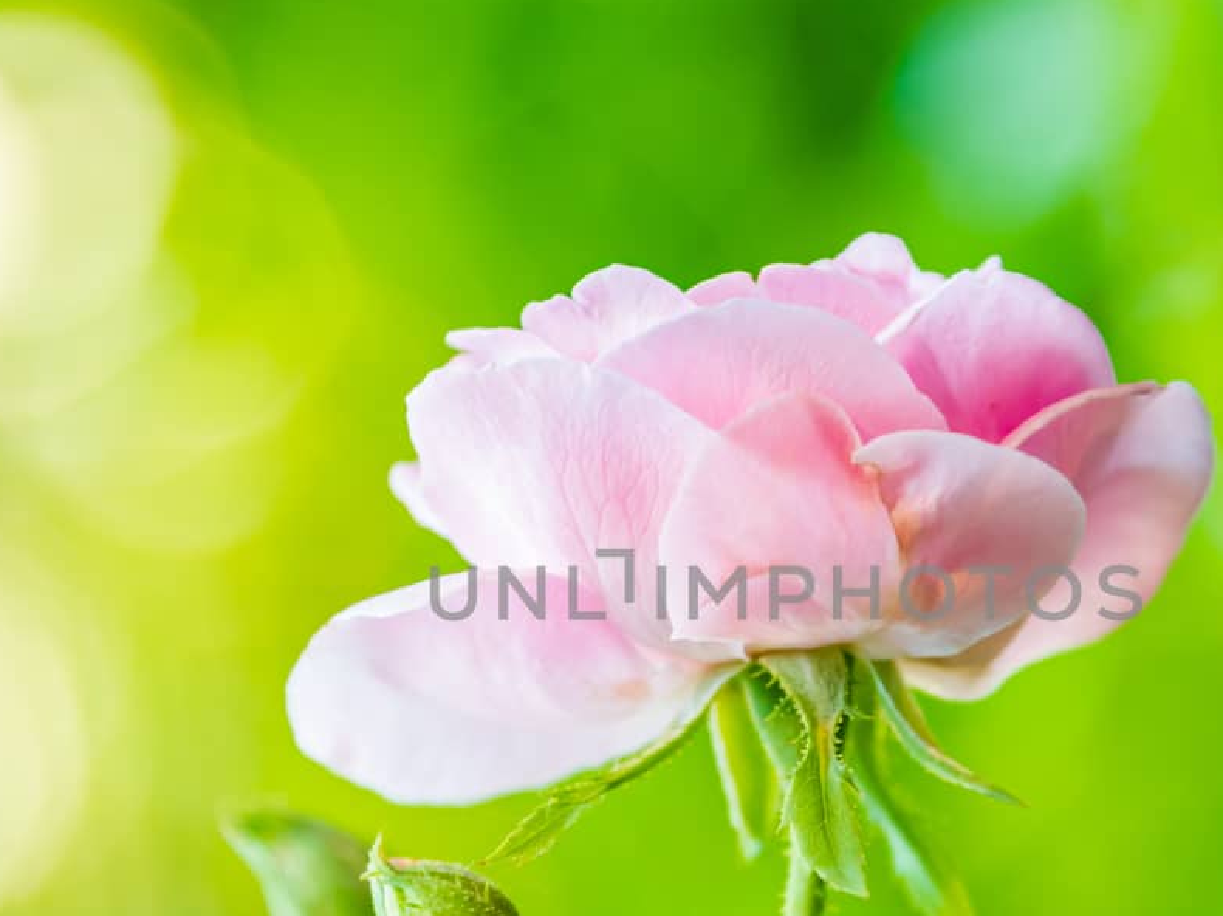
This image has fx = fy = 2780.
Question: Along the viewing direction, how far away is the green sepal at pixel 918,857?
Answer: Around 23.0 centimetres.

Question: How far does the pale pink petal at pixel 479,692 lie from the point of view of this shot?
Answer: Around 22.1 centimetres.

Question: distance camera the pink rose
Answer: Around 20.6 centimetres.

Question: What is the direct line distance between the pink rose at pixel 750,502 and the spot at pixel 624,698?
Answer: Around 2.4 centimetres.

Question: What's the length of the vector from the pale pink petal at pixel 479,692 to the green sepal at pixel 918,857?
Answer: Around 3.9 centimetres.

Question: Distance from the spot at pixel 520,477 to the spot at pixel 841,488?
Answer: Around 2.4 centimetres.

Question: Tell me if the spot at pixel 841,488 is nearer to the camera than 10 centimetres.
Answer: Nope.

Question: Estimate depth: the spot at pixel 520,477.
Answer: Around 20.6 centimetres.

